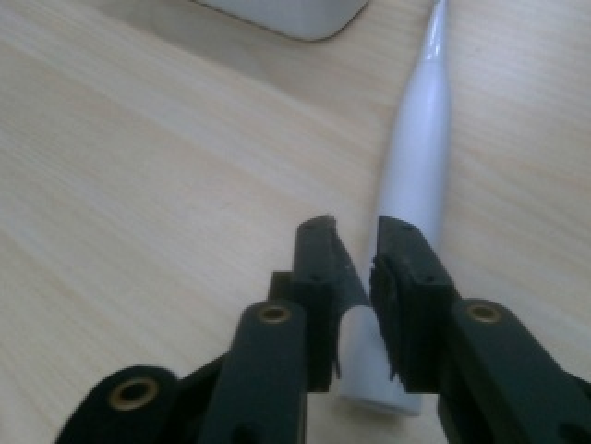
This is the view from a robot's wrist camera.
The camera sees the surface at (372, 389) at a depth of 9.7 cm.
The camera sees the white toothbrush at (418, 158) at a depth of 16.2 cm.
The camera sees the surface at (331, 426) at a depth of 13.0 cm.
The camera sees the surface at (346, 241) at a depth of 16.2 cm.
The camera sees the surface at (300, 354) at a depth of 6.2 cm.
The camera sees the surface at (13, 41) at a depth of 24.4 cm.
